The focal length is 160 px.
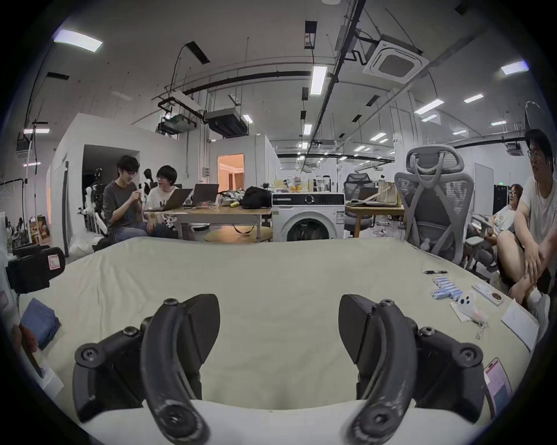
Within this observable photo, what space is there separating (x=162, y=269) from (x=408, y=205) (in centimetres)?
130.4

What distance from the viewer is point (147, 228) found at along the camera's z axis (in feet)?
4.219

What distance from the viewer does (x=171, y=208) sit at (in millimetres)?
1191

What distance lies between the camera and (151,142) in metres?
3.806

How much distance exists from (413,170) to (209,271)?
1.097 meters

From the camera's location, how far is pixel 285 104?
238.56 inches

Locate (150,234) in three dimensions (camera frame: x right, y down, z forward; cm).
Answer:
(-126.2, 11.6, 130.4)

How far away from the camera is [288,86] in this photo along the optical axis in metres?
4.842

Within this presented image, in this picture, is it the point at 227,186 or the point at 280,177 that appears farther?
the point at 280,177

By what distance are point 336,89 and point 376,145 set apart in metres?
3.572

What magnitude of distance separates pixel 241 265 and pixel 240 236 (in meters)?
0.983

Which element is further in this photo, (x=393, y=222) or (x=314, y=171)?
(x=314, y=171)

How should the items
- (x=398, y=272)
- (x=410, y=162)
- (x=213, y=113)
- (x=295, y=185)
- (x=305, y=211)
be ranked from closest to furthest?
(x=398, y=272), (x=410, y=162), (x=305, y=211), (x=295, y=185), (x=213, y=113)

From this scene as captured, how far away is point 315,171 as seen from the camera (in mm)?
7681

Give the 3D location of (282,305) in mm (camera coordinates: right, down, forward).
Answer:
(10, 213, 391)

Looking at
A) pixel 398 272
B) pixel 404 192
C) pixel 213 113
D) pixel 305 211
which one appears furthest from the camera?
pixel 213 113

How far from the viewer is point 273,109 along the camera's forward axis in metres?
6.352

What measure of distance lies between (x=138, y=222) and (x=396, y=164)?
7521 mm

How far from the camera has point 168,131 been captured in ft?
14.799

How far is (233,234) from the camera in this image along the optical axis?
1717 millimetres

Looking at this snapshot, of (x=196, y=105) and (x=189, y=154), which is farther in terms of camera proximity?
(x=189, y=154)

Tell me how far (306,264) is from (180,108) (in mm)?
6107

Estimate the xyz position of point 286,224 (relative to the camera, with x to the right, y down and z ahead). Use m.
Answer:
(0.066, 0.015, 1.299)
